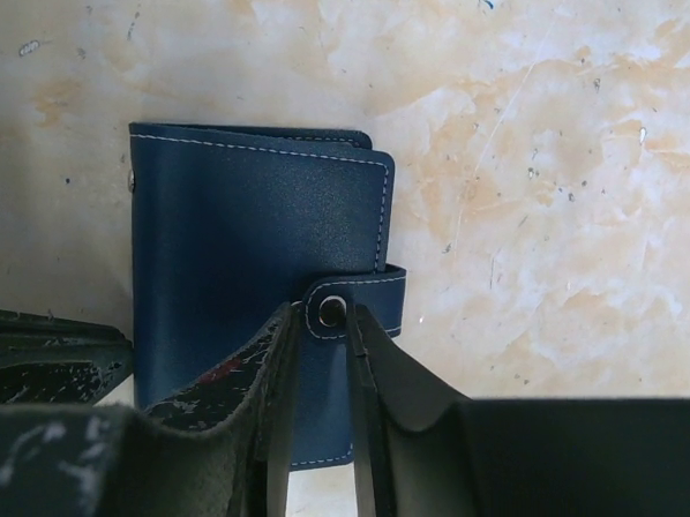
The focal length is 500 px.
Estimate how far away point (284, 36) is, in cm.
15.3
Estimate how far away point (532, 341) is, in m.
0.20
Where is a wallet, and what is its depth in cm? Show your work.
Position in the image: (263, 200)
Edge pixels: (134, 296), (403, 296)
Apparent span = 403 − 134 = 269 px
Physical span ≈ 8.1 cm
Depth = focal length × physical span ÷ apparent span = 500 × 8.1 ÷ 269 = 15.1 cm
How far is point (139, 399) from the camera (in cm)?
14.8
